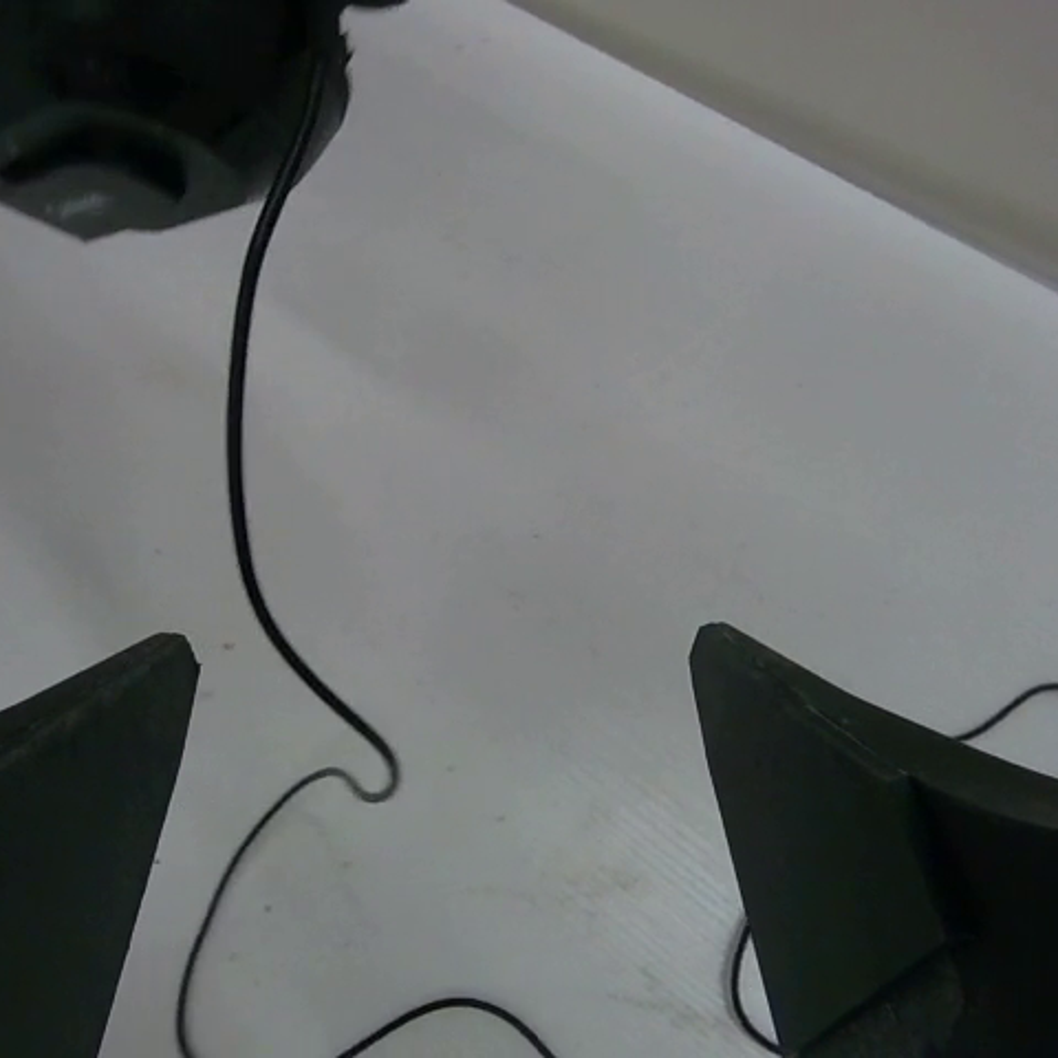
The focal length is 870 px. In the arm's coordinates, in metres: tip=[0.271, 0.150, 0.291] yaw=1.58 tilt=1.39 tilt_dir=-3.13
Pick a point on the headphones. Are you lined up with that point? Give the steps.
Headphones: pixel (98, 115)
Going straight down, the gripper lands at: (476, 883)
Error right in the picture ≈ -0.065 m
Error up in the picture ≈ 0.096 m
Picture right, in the arm's axes = (cos(yaw), sin(yaw)) = (cos(1.58), sin(1.58)) = (-0.009, 1.000)
Picture up, in the arm's axes = (-sin(yaw), cos(yaw)) = (-1.000, -0.009)
Move = error right * picture right + error up * picture up = -0.065 * (-0.009, 1.000) + 0.096 * (-1.000, -0.009) = (-0.095, -0.066) m
New position = tip + move = (0.271, 0.150) + (-0.095, -0.066) = (0.176, 0.084) m
Distance to move = sqrt((-0.095)^2 + (-0.066)^2) = 0.116 m
Lined up (within 0.02 m)? 0.116 >= 0.02, so no
